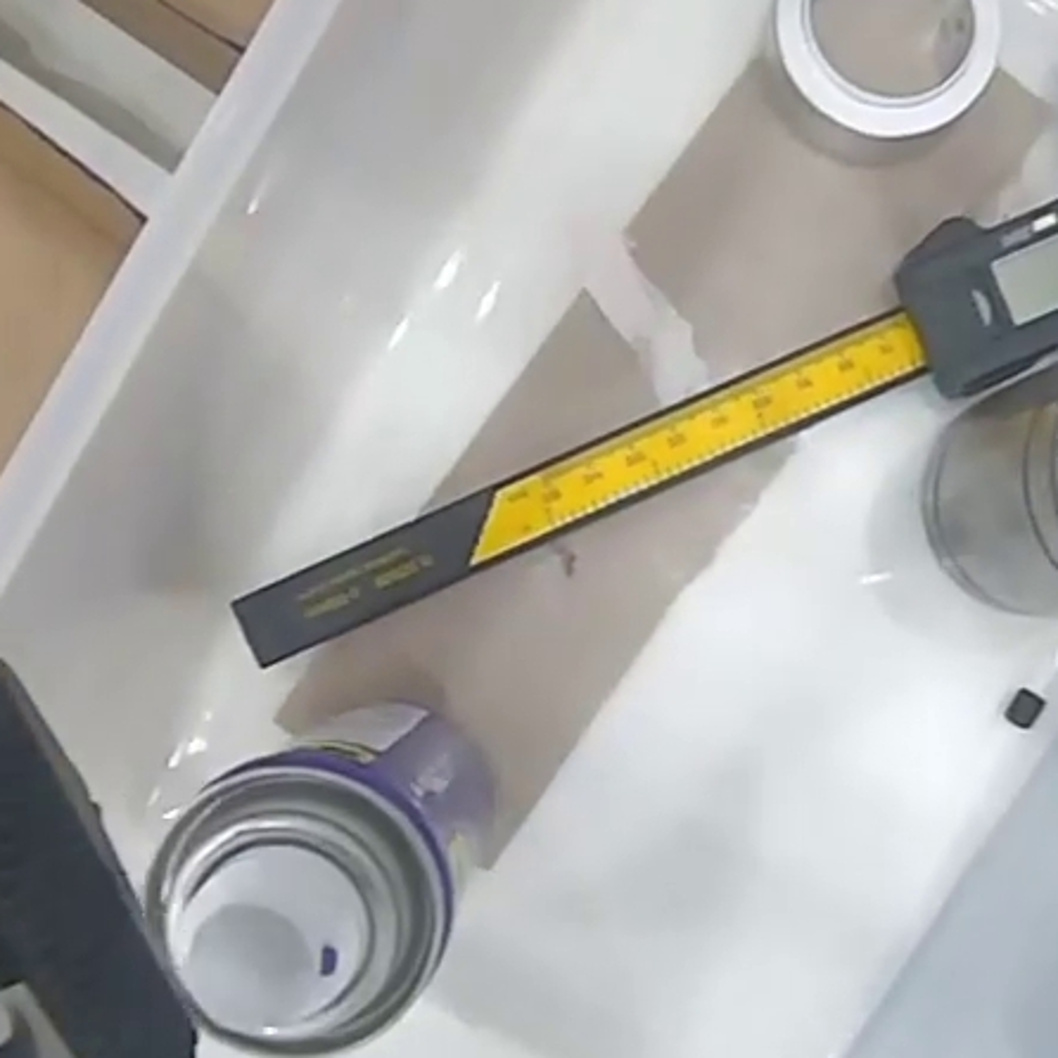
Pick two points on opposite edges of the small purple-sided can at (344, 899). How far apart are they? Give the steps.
Actual span ~ 4.1 cm
Opposite edges: (275, 750), (399, 1017)
Apparent span = sqrt((399 - 275)**2 + (1017 - 750)**2) = 294 px
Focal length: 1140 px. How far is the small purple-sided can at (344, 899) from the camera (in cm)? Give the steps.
Distance = focal length * actual span / apparent span = 1140 * 4.1 / 294 = 15.9 cm
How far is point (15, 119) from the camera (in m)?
0.241
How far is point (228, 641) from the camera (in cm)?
25.4
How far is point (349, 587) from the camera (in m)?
0.249
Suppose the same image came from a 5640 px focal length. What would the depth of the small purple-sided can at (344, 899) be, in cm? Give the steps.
Distance = focal length * actual span / apparent span = 5640 * 4.1 / 294 = 78.7 cm
